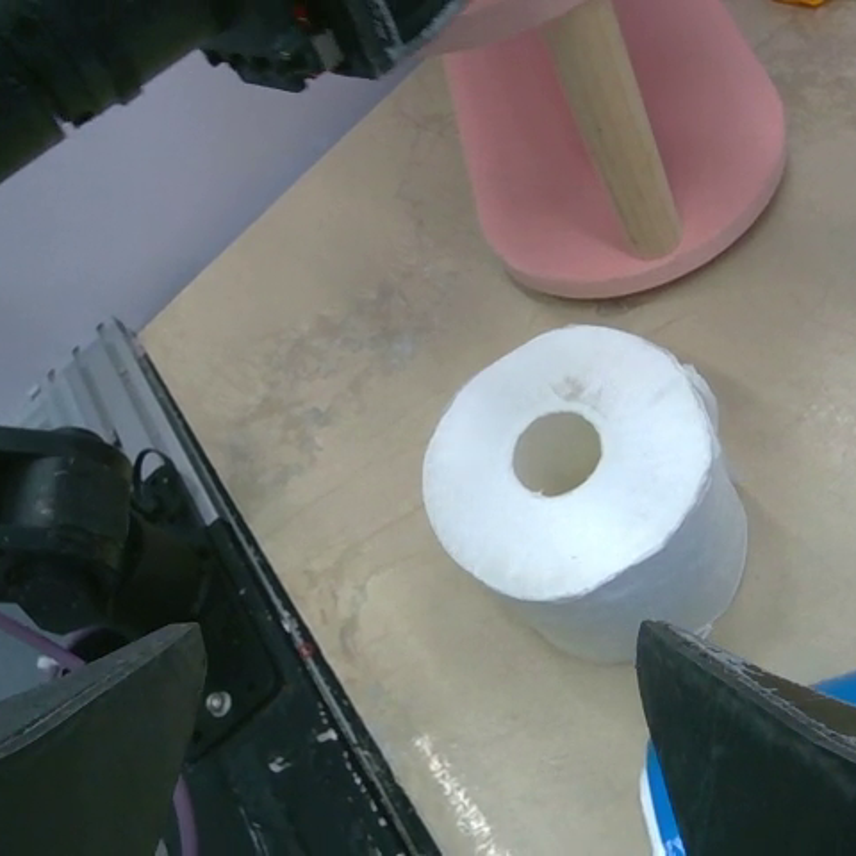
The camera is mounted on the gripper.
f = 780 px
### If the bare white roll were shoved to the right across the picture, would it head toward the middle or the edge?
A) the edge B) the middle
A)

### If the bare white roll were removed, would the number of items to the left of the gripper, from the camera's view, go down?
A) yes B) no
B)

